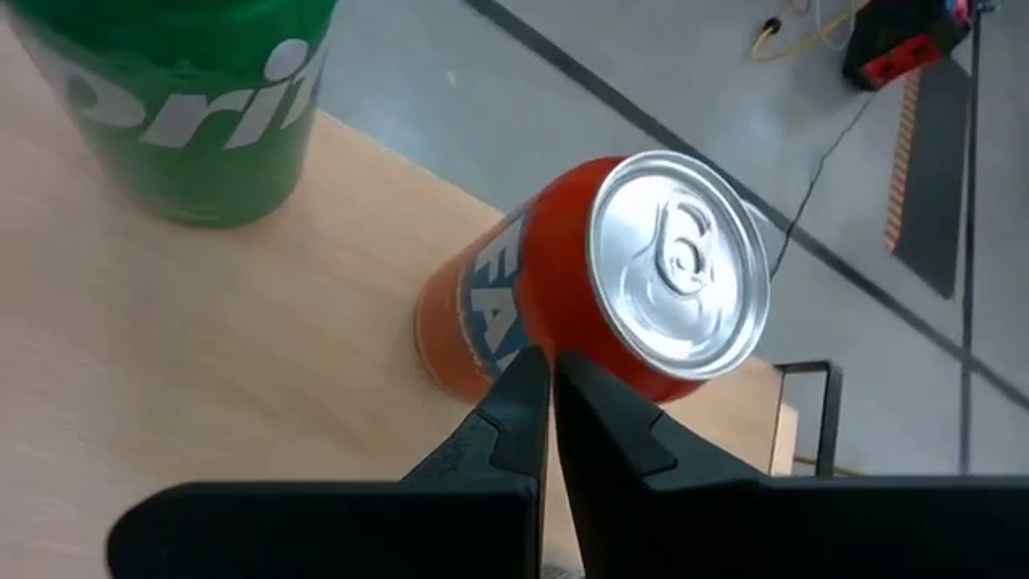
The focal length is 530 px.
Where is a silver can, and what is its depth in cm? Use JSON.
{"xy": [672, 243], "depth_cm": 12.3}
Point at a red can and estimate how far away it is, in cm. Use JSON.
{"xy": [616, 274], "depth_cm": 11.5}
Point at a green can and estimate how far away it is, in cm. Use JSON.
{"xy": [184, 78], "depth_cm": 10.1}
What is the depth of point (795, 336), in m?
1.782
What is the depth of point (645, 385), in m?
0.116
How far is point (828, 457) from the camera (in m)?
0.257
